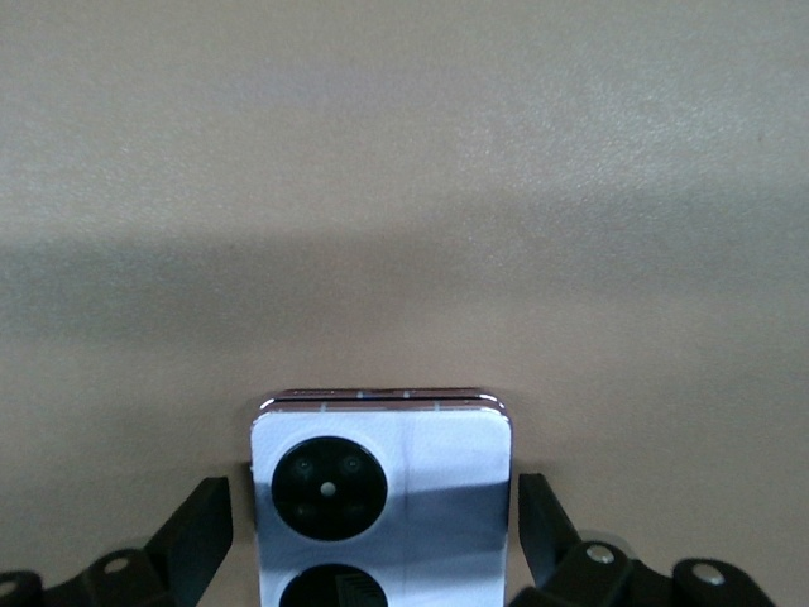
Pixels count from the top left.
To be in line with the phone, the fingertips should slide 4 mm to the right.
